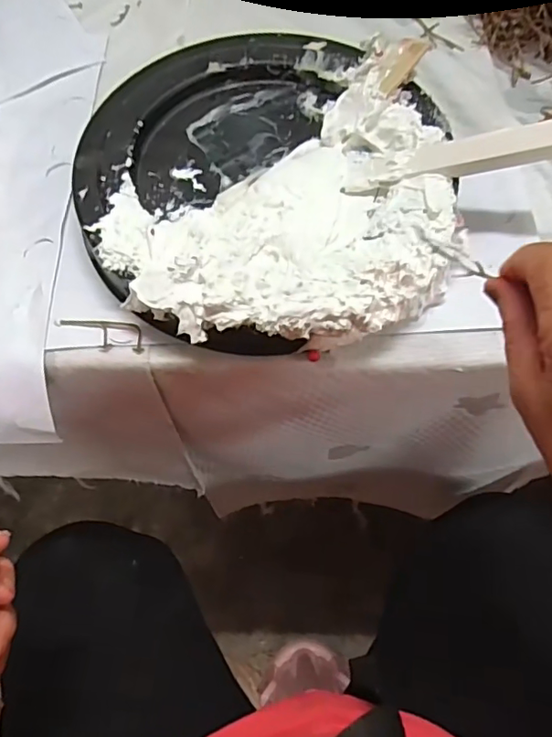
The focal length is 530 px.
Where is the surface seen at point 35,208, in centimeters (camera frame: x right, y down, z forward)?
(-19.0, -12.7, 42.0)

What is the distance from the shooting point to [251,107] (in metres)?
0.44

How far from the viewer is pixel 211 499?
2.498ft

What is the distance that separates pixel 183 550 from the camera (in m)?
1.02

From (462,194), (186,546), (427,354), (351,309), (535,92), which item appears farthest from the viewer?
(186,546)

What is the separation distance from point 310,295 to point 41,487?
2.910ft

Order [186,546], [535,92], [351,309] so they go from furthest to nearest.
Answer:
[186,546] > [535,92] > [351,309]

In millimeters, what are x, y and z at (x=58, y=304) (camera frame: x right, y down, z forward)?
(-157, -47, 385)

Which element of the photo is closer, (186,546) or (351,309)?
(351,309)

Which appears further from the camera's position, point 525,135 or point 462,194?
point 462,194

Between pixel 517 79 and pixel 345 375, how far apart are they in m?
0.35

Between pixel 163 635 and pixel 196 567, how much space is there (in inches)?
21.58

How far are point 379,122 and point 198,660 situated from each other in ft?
1.59

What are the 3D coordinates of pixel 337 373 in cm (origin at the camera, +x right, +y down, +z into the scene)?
(4.3, 0.3, 36.9)

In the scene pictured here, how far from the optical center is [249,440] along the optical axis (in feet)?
1.59

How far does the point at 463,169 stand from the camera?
369mm

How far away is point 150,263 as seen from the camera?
0.35 meters

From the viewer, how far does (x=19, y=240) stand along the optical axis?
41.0cm

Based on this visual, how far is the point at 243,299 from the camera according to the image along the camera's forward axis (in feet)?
1.09

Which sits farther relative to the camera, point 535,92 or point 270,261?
point 535,92

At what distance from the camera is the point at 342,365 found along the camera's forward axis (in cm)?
36.5

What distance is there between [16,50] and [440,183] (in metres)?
0.42

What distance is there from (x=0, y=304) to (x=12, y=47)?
291 millimetres
